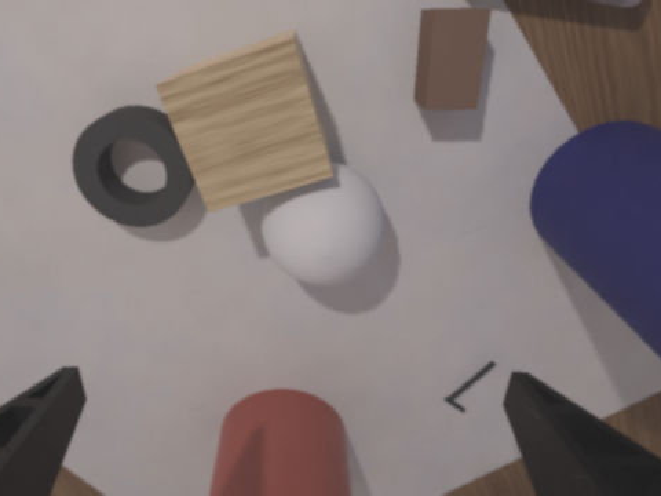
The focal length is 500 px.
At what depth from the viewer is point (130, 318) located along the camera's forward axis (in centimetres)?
28.4

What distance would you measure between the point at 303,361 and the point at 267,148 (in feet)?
0.512

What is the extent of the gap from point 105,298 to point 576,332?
272 millimetres

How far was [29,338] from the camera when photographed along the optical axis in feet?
0.942

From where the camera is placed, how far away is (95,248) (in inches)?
10.36

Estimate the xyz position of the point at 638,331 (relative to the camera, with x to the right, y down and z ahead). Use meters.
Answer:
(0.111, 0.030, 0.192)

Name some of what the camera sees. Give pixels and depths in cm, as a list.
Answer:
- ball (325, 228): 20.5 cm
- hex key (467, 386): 31.4 cm
- block (248, 121): 18.6 cm
- mug (650, 233): 18.2 cm

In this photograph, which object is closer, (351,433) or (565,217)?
(565,217)

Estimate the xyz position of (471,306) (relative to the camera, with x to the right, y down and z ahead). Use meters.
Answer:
(0.079, 0.033, 0.292)

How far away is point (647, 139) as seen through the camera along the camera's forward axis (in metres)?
0.220

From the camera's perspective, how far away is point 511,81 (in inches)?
9.35

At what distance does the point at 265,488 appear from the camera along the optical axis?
24.9 centimetres

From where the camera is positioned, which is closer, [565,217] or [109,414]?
[565,217]

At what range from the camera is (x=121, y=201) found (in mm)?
233

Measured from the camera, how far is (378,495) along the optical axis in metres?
0.361

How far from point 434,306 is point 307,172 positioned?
13.2 centimetres

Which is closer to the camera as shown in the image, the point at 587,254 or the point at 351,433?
the point at 587,254

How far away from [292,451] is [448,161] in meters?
0.172
